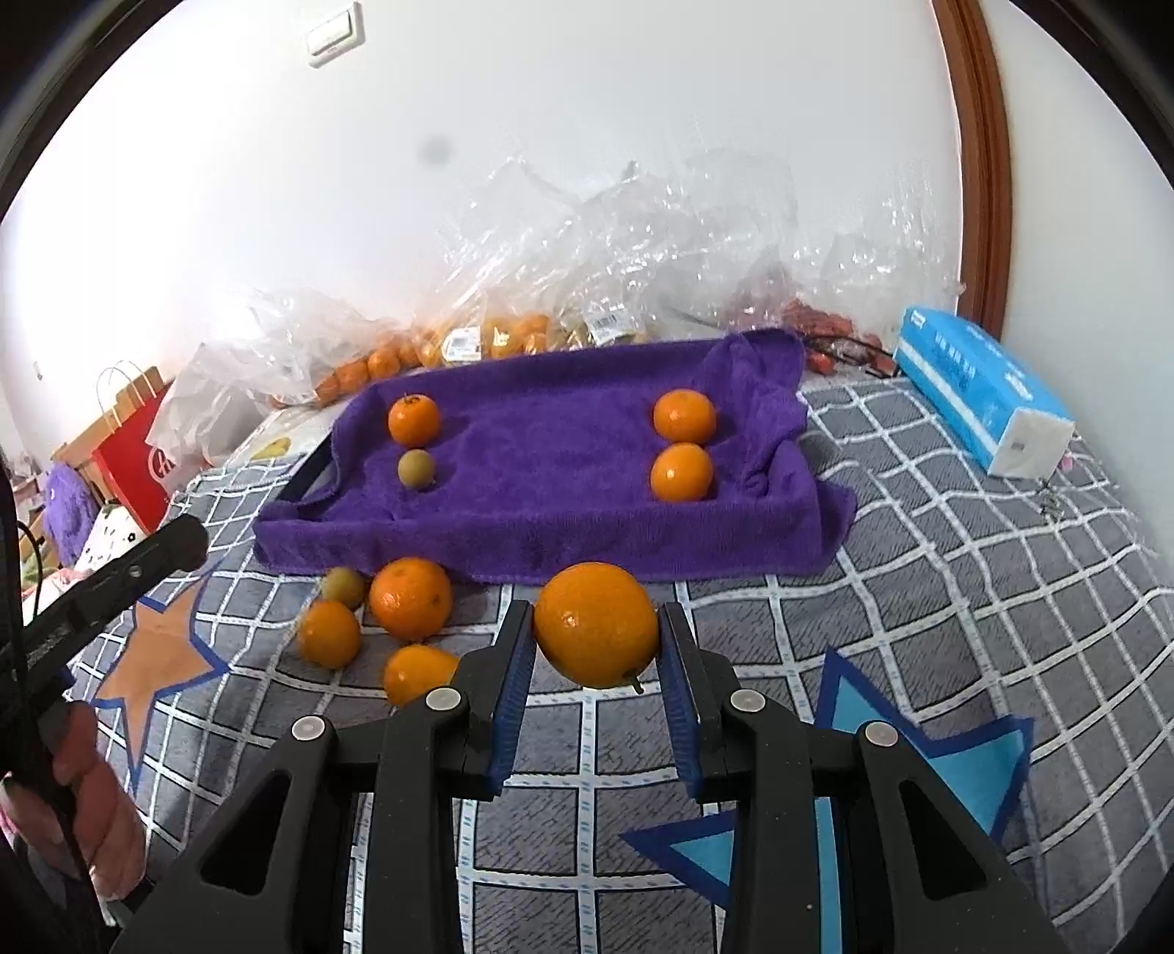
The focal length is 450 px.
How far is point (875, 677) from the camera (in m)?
0.145
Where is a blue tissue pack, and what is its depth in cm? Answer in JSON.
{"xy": [972, 372], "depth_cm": 21.5}
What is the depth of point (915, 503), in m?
0.211
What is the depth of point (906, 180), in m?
0.344
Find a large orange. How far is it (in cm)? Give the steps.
Location: (593, 614)
Opposite edges: (587, 563), (604, 687)
Apparent size = √((604 - 587)² + (687 - 563)²) = 125 px
Real size ≈ 3.1 cm
Depth = focal length × real size / apparent size = 450 × 3.1 / 125 = 11.2 cm
